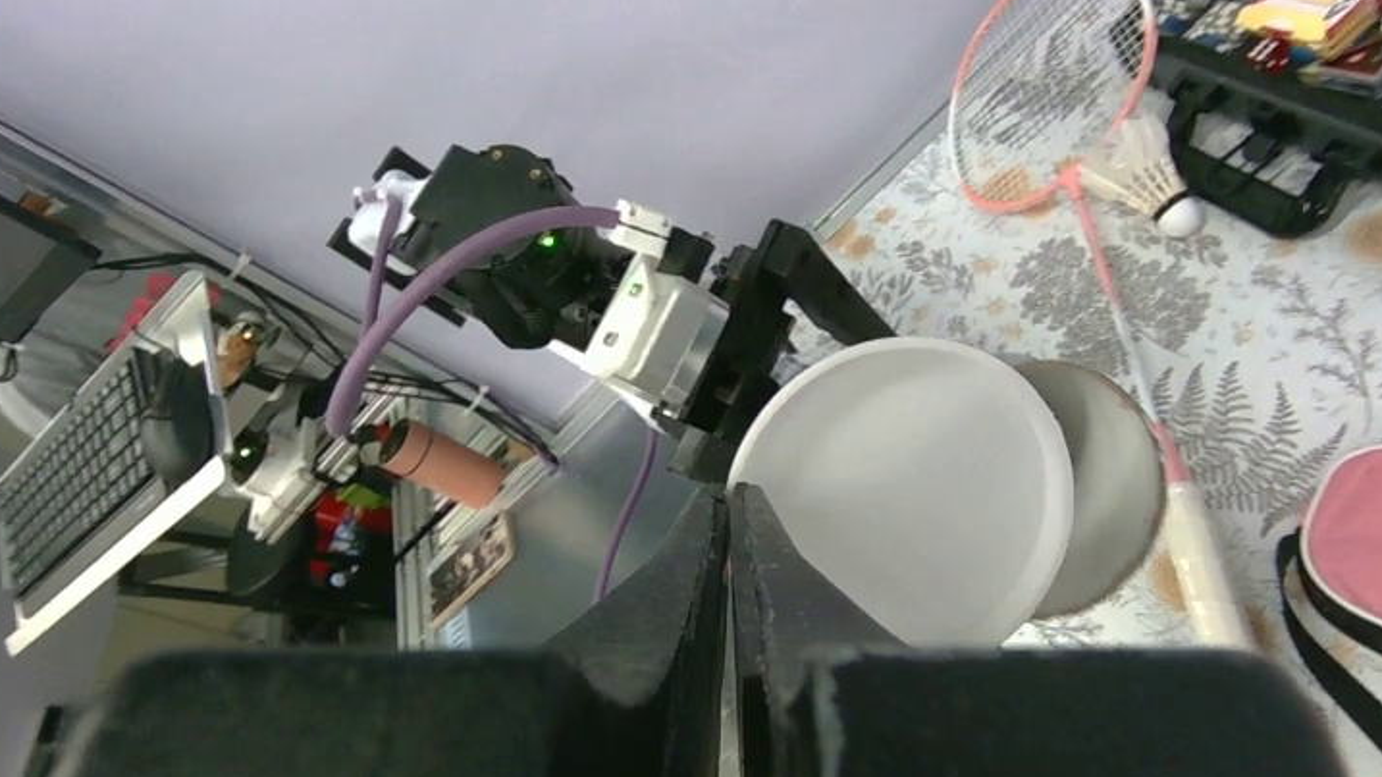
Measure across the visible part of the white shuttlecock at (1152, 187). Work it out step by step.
Actual size ≈ 8.7 cm
Endpoints: (1107, 139), (1194, 232)
Size in pixels = √((1194 − 1107)² + (232 − 139)²) = 127 px
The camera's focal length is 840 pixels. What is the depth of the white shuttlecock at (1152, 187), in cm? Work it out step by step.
Depth = focal length × actual size / size in pixels = 840 × 8.7 / 127 = 57.5 cm
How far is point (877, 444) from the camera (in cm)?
15.9
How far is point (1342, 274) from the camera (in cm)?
49.7
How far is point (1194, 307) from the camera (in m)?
0.549
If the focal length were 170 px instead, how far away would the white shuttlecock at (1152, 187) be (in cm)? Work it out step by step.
Depth = focal length × actual size / size in pixels = 170 × 8.7 / 127 = 11.6 cm
